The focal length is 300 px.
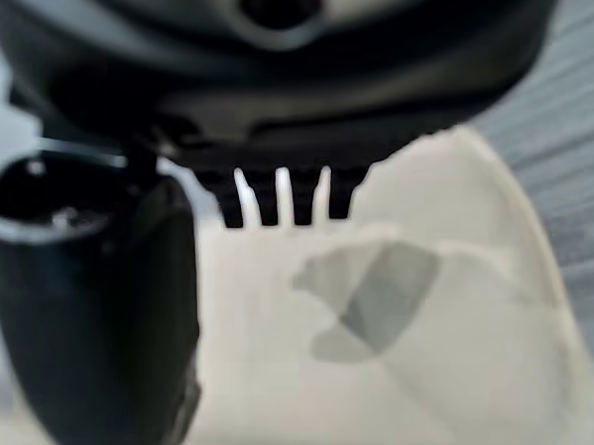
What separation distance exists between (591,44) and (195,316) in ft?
0.863

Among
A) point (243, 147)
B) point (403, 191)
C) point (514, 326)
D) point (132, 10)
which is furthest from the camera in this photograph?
point (403, 191)

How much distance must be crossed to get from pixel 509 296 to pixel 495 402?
5.0cm

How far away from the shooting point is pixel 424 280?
0.170m

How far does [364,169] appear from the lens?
0.096 metres

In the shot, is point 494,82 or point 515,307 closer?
point 494,82

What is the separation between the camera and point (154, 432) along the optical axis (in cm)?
6.8

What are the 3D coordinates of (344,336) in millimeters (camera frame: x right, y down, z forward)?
(29, 70, 181)

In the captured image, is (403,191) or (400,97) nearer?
(400,97)

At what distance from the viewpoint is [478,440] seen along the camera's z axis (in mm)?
134

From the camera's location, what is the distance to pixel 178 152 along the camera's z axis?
0.212 feet

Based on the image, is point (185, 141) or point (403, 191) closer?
point (185, 141)

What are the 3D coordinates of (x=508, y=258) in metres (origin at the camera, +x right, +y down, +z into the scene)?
(0.110, 0.019, 0.156)

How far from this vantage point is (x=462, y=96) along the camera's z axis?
0.055 meters

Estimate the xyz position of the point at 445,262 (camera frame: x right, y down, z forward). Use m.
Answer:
(0.084, 0.023, 0.169)

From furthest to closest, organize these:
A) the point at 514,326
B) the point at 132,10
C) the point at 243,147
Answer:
the point at 514,326
the point at 243,147
the point at 132,10

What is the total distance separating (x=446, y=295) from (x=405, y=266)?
0.027 meters

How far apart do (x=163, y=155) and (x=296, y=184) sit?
0.071m

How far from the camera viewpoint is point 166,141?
0.061 meters

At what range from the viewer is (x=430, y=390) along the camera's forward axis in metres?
0.149

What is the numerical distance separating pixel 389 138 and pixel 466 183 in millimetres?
144

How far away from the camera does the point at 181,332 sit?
7.0 cm

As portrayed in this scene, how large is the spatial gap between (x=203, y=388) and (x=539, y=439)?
0.202 m
